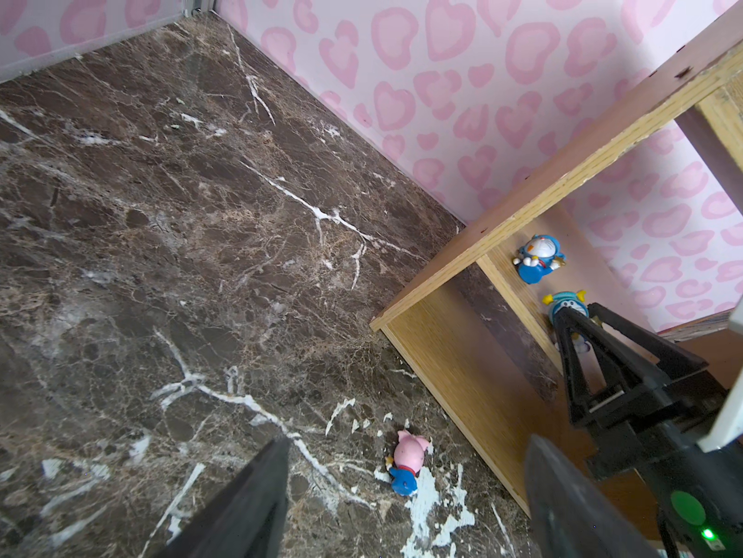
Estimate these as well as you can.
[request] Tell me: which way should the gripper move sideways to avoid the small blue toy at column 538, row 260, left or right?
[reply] left
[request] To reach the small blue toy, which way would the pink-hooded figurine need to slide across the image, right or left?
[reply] right
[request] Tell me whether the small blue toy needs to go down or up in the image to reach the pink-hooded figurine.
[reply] down
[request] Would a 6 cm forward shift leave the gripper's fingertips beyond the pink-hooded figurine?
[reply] no
